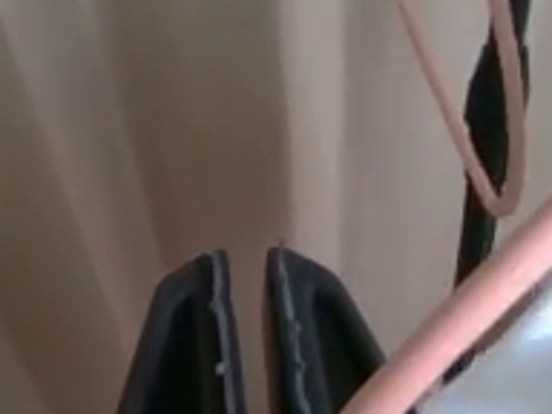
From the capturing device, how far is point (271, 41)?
70.7 centimetres

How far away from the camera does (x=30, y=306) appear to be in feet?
2.46

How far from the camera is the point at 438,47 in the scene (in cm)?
80.0

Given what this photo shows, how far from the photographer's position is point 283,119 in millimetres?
764

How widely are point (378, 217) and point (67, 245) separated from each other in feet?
1.11

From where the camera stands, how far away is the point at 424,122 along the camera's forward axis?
0.87m

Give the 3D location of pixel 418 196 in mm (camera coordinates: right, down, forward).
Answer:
(134, -7, 933)

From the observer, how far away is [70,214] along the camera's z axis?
0.68 m

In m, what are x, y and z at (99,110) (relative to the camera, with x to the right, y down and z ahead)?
(-0.126, -0.067, 0.662)

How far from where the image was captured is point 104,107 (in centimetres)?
66.6

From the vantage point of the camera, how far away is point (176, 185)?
75.3 centimetres

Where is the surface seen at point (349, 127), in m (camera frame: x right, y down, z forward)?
(0.059, -0.064, 0.815)

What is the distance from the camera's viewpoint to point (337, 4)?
0.72 meters
